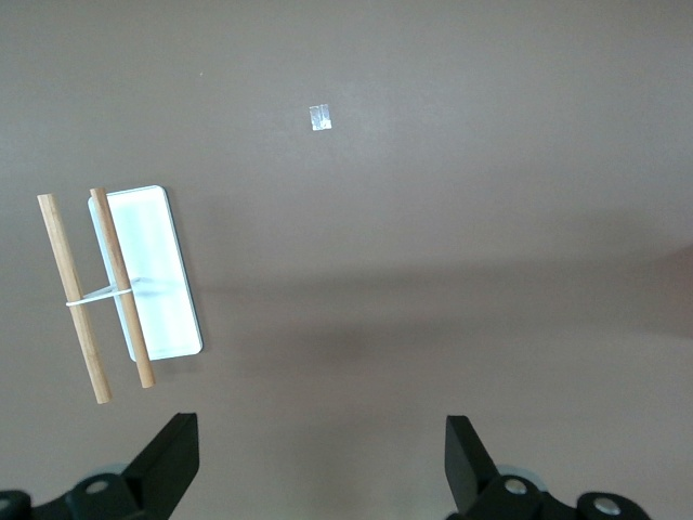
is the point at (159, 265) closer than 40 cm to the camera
No

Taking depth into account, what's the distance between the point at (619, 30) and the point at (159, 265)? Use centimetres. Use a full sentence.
The direct distance between the point at (619, 30) and the point at (159, 265) works out to 66.1 cm.

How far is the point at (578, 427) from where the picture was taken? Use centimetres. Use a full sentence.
The camera is separated from the point at (578, 427) by 60.9 cm.

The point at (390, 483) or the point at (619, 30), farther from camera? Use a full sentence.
Depth comparison of the point at (390, 483) and the point at (619, 30): the farther is the point at (390, 483).

